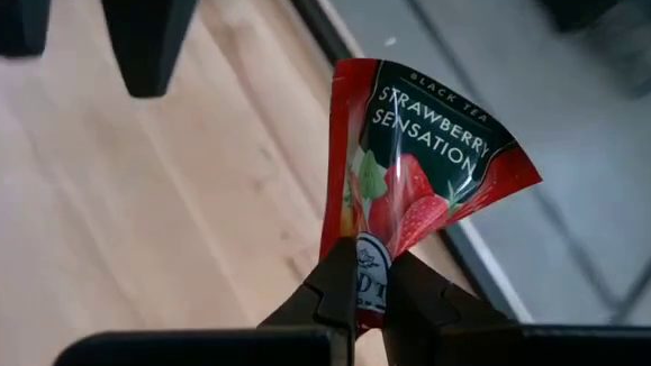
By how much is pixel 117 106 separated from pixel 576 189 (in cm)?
208.6

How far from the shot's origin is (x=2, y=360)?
0.209 metres

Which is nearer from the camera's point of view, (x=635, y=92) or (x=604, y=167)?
(x=604, y=167)

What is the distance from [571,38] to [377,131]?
2.811m

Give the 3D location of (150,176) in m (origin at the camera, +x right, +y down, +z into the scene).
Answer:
(-0.129, -0.004, 0.271)

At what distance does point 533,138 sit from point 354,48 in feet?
5.816

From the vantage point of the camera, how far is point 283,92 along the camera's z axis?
338 mm

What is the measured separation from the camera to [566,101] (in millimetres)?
2021

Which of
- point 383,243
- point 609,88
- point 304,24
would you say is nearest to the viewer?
point 383,243

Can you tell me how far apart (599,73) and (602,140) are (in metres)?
0.532

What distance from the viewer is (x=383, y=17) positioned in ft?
5.659

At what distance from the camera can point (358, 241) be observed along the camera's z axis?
0.096m

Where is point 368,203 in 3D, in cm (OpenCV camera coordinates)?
(1.2, 0.6, 9.8)

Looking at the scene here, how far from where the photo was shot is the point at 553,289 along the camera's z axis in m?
1.518

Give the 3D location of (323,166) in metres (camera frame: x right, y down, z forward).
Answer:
(-0.002, -0.014, 0.326)

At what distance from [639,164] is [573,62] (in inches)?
28.23

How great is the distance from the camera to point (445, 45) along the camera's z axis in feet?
5.954

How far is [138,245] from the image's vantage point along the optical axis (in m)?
0.254

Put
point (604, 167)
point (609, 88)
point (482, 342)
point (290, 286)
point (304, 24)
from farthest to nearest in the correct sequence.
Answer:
point (609, 88)
point (604, 167)
point (304, 24)
point (290, 286)
point (482, 342)

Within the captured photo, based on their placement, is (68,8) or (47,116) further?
(68,8)

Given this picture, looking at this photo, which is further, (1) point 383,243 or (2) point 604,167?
(2) point 604,167

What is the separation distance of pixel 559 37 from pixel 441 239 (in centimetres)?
249.8

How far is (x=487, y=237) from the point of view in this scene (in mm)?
1486
